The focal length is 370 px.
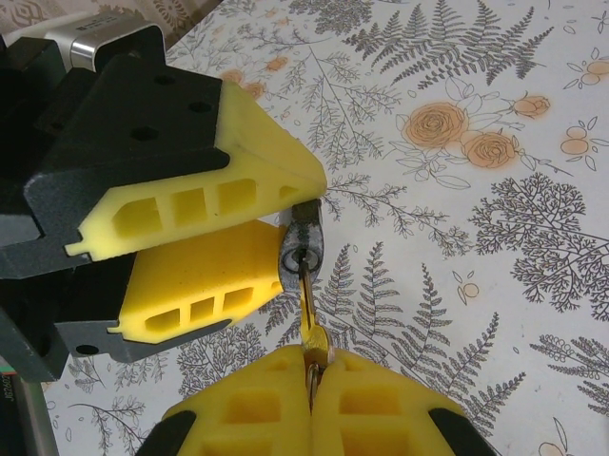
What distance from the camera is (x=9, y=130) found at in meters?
0.09

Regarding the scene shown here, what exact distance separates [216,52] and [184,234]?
0.37 metres

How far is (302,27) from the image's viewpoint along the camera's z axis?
0.36m

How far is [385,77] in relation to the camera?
28.7 centimetres

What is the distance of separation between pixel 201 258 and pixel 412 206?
5.73 inches

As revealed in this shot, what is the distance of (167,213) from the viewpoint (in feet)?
0.28

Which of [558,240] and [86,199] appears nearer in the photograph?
[86,199]

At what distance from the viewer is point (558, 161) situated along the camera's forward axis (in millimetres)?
204

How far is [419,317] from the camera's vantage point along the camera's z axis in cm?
19.1

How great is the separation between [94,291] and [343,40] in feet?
1.00

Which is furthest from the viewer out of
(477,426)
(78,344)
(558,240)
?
(558,240)

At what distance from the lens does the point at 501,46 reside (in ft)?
0.85

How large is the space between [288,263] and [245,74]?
0.30m

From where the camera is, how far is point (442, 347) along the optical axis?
181mm

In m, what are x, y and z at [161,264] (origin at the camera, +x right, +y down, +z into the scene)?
(-0.045, 0.011, 0.115)

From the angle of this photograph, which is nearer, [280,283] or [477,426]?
[280,283]

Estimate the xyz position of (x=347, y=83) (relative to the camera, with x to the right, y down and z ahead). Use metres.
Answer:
(0.033, -0.117, 0.299)
